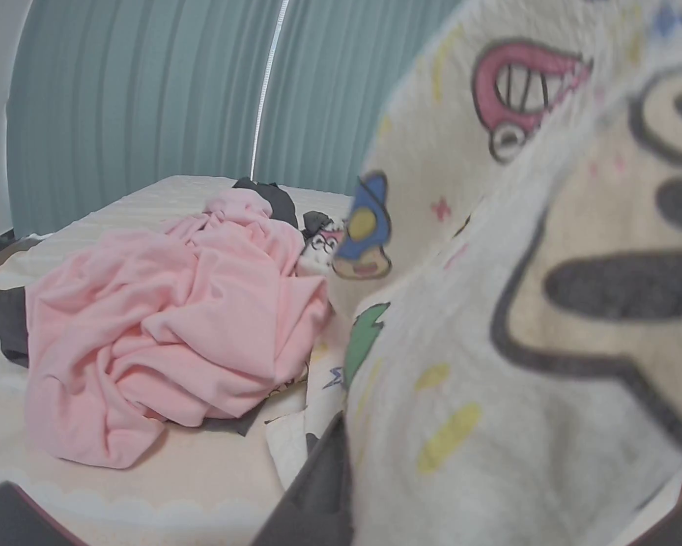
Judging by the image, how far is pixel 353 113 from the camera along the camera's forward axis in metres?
1.343

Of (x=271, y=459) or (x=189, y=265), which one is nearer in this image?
(x=271, y=459)

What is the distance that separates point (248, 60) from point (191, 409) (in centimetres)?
156.6

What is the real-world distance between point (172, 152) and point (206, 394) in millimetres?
1505

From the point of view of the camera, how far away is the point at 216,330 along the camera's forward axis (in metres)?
0.137

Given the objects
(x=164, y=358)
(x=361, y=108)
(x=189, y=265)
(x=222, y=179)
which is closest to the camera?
(x=164, y=358)

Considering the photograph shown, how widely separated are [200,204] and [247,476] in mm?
642

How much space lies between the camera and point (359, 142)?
4.702 feet

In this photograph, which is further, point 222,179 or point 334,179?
point 334,179

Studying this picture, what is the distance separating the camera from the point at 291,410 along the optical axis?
16.2cm

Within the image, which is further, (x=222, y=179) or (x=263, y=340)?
(x=222, y=179)

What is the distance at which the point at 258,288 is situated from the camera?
16.4 centimetres

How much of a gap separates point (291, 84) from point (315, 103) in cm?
16.9

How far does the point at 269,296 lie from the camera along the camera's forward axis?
0.534 ft

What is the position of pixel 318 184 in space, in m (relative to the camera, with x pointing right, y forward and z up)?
(-0.140, 1.478, 0.528)

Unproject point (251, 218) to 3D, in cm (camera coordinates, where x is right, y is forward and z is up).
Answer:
(-7.8, 21.4, 4.8)

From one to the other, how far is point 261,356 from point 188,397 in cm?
4.9

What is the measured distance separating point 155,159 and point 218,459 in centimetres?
156.2

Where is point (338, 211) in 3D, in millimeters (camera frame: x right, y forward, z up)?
(-10, 807, 197)

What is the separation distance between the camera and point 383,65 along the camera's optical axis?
124.7 cm

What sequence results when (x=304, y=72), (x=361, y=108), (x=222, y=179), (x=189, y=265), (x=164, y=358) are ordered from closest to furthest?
(x=164, y=358)
(x=189, y=265)
(x=222, y=179)
(x=304, y=72)
(x=361, y=108)

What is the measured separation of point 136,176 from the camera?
1140 millimetres

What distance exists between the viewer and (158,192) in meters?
0.684
